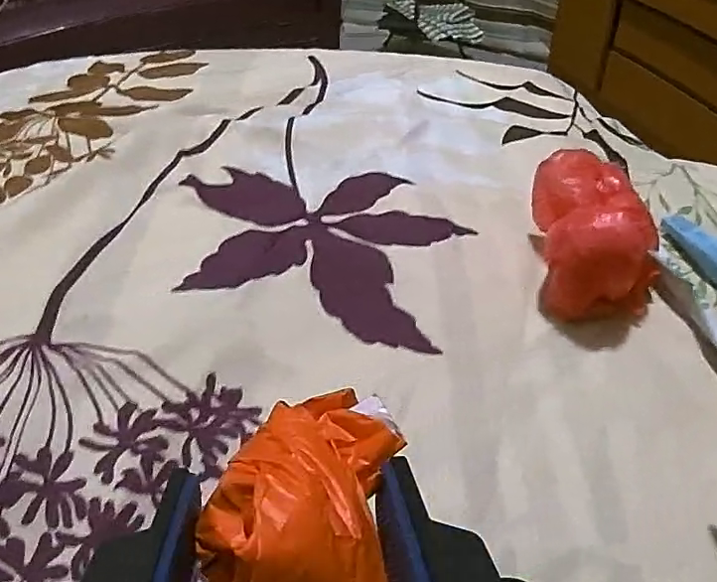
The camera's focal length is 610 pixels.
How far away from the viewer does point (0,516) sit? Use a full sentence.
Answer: Seen from the camera, point (0,516) lies at a depth of 139 mm.
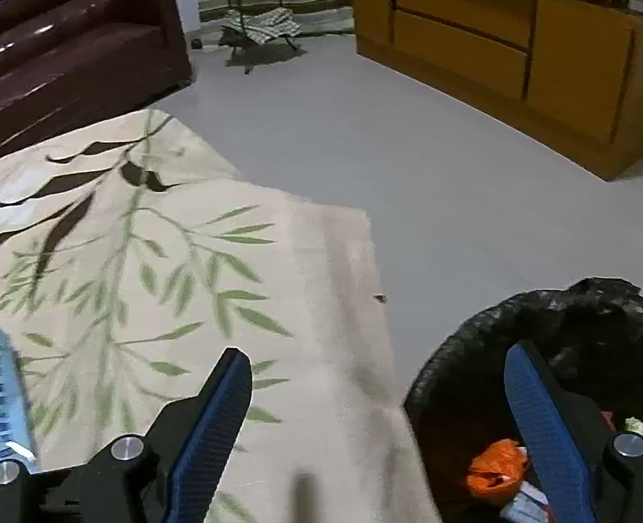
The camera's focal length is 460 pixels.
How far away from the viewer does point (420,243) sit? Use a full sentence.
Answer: Seen from the camera, point (420,243) lies at a depth of 1073 mm.
